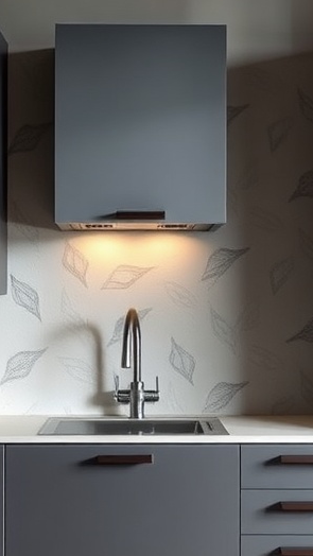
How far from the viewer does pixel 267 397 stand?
3623 millimetres

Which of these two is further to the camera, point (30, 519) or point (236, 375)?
point (236, 375)

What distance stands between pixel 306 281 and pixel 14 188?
3.68ft

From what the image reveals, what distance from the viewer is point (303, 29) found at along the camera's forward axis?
3.64 meters

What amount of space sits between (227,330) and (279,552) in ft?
2.88

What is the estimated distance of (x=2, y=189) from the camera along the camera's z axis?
3.46m

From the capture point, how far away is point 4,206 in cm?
352

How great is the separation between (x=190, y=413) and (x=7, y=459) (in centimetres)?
82

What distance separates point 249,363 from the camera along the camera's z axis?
3.62 metres

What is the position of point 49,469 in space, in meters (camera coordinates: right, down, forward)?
(-0.33, 0.59, 3.03)

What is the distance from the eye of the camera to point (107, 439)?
305 centimetres

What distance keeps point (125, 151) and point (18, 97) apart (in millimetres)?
593

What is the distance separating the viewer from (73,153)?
3.24m

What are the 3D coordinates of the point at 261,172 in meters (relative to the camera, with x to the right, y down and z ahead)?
(0.39, -0.39, 3.64)

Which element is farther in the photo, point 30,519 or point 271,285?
point 271,285

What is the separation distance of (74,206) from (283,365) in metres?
1.00

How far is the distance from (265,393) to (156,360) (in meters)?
0.42

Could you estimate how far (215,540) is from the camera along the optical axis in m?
3.06

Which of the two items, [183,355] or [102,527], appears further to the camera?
[183,355]

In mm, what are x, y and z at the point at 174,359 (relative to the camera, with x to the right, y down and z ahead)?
(66, 299, 3615)

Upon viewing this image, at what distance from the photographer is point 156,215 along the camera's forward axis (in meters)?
3.23
